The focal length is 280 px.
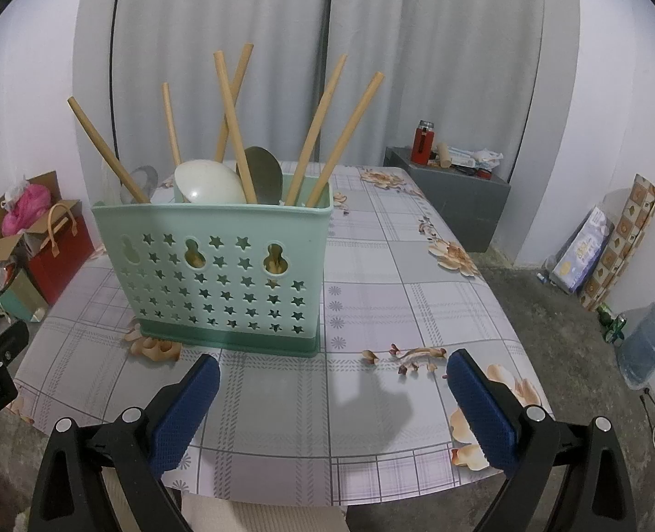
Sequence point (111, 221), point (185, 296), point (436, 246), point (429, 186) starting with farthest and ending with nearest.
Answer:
point (429, 186) → point (436, 246) → point (185, 296) → point (111, 221)

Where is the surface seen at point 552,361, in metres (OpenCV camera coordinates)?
(0.883, 0.365, 0.797)

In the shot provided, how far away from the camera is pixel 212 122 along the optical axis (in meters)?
1.09

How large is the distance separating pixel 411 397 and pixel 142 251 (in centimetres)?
24.8

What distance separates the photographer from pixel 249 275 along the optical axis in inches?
7.54

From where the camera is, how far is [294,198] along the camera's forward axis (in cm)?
20.6

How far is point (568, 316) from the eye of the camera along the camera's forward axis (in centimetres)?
100.1

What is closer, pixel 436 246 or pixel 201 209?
pixel 201 209

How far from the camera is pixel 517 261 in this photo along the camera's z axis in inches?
51.09

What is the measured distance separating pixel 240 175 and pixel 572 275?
67.36 inches

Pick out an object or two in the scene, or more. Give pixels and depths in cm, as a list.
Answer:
- curtains (224,43): 88.9 cm

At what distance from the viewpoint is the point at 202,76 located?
3.159 feet

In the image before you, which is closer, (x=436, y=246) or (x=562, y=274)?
(x=436, y=246)

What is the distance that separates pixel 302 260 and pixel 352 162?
1.20m

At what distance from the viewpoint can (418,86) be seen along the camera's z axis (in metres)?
1.16

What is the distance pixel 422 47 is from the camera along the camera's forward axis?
102.6 cm

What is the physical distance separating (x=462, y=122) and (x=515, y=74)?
0.49 metres

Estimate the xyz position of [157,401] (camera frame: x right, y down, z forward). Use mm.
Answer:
(-53, 41, 68)
